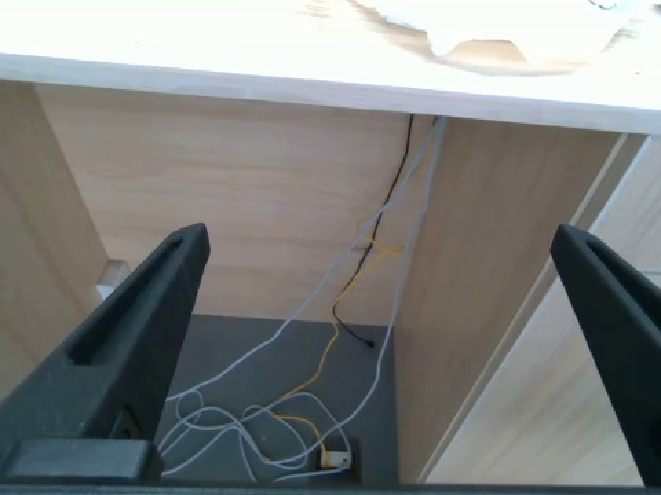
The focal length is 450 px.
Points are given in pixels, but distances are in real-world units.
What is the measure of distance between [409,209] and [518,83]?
674mm

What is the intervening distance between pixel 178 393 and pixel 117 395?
1.15 metres

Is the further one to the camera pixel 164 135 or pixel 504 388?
pixel 164 135

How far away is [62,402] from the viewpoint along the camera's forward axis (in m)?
0.07

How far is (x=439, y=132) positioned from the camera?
80.3 centimetres

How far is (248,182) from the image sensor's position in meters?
0.95

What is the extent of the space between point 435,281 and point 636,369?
0.73 meters

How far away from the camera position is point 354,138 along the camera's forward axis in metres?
0.86

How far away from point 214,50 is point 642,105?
262 millimetres

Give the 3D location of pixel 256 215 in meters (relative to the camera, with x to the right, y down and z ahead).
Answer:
(-0.159, -0.070, 1.012)

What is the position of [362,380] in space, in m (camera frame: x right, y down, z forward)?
(0.082, 0.334, 1.150)

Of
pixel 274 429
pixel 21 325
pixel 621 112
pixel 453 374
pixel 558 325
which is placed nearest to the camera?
pixel 621 112

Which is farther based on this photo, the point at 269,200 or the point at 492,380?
the point at 269,200

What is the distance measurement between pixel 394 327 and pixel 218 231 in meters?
0.51

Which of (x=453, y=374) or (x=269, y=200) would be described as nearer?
(x=453, y=374)

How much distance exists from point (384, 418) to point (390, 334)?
0.22 m

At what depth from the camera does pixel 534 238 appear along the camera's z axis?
444 millimetres

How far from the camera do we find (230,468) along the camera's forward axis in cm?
102.0

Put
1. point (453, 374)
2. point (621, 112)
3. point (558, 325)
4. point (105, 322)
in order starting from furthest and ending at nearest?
point (453, 374) > point (558, 325) > point (621, 112) > point (105, 322)

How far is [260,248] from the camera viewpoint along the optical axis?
42.55 inches

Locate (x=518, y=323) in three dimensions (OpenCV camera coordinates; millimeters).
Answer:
(192, 78, 461)

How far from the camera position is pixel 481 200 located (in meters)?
0.61

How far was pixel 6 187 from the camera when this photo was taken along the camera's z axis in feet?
2.61
